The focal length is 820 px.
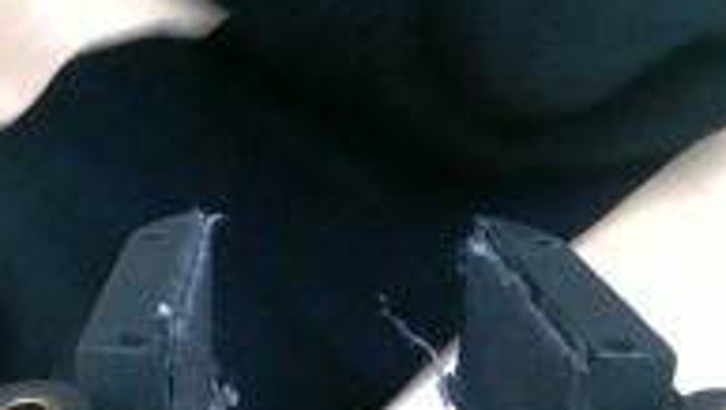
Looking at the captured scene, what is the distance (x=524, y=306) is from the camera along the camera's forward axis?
7.6 cm

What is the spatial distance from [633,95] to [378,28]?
4.4 centimetres

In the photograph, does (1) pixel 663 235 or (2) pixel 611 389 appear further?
(1) pixel 663 235

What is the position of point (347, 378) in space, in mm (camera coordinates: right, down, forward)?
(-3, 27, 128)

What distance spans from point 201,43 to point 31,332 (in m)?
0.072

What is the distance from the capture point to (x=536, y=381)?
0.073 meters

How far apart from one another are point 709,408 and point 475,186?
91 mm

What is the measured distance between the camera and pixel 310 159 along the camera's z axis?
0.483 feet

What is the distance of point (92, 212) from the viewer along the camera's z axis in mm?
147

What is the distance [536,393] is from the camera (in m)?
0.073

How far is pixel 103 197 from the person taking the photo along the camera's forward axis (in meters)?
0.150

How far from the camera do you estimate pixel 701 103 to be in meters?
0.145

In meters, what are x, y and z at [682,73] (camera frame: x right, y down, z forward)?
(0.051, -0.021, 0.140)

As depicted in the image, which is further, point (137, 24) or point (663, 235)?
point (137, 24)

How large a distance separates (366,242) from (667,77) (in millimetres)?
55

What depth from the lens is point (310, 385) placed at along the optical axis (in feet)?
0.417

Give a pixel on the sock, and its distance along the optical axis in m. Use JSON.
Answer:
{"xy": [306, 159], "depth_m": 0.147}

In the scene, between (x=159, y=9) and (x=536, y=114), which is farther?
(x=159, y=9)
